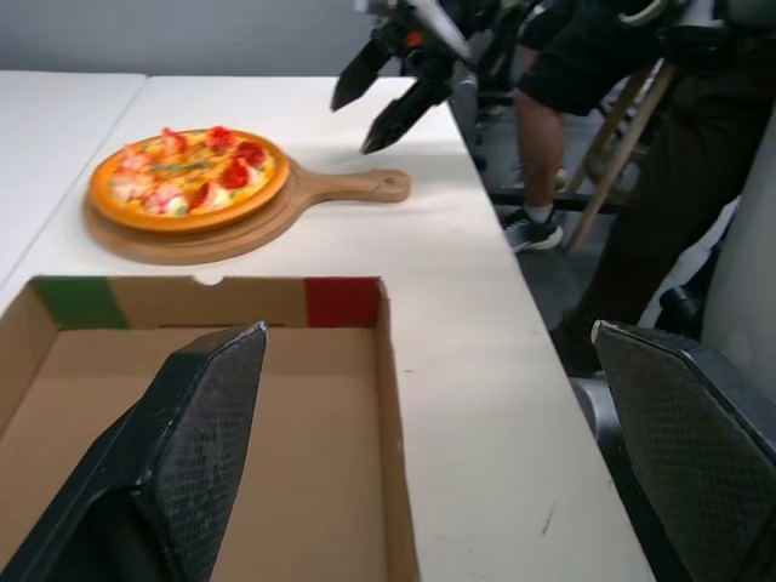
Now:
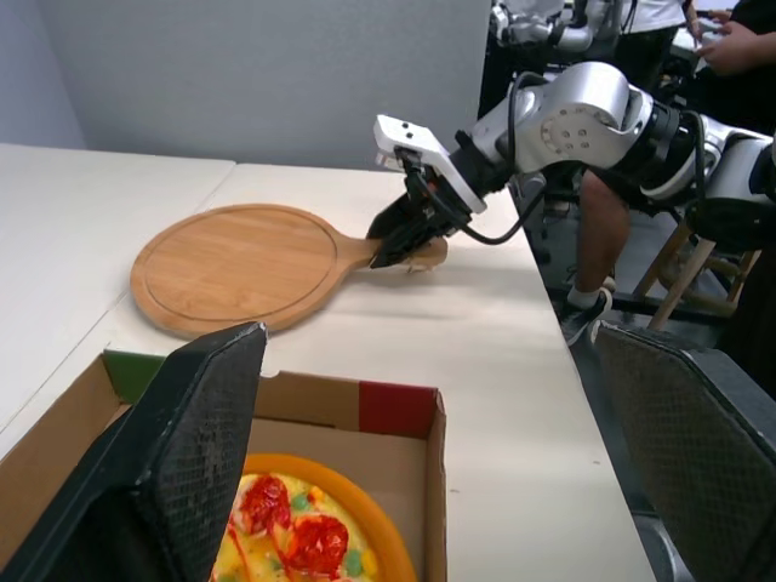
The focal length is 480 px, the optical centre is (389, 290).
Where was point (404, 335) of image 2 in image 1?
[344, 236]
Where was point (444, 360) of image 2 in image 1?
[385, 256]
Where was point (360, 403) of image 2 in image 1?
[307, 299]
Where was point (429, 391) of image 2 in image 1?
[372, 279]
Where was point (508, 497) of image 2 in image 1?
[453, 369]
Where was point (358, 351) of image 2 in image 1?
[300, 255]
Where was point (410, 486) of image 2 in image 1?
[362, 370]
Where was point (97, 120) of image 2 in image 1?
out of view
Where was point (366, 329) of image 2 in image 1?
[306, 233]
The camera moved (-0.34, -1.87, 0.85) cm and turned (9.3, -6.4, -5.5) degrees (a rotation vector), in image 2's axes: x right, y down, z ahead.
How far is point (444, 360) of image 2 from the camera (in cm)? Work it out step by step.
In image 1: (385, 256)
Lens distortion: small
With the camera's turn undone = (385, 256) rotated by (-9.3, 6.4, 5.5) degrees = (438, 336)
Disparity in y = 336 − 360 = -24 px
Pixels from centre = 336 − 290 = 46 px
Depth = (focal length × move down − pixels from centre × move ahead) / disparity = (480 × (-1.87) − 46 × 0.85) / (-24) = (-897.6 − 39.1) / (-24) = -936.7 / (-24) = 39.0 cm
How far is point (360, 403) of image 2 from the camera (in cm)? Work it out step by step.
In image 1: (307, 299)
Lens distortion: small
With the camera's turn undone = (307, 299) rotated by (-9.3, 6.4, 5.5) degrees = (356, 372)
Disparity in y = 372 − 403 = -31 px
Pixels from centre = 372 − 290 = 82 px
Depth = (focal length × move down − pixels from centre × move ahead) / disparity = (480 × (-1.87) − 82 × 0.85) / (-31) = (-897.6 − 69.7) / (-31) = -967.3 / (-31) = 31.2 cm
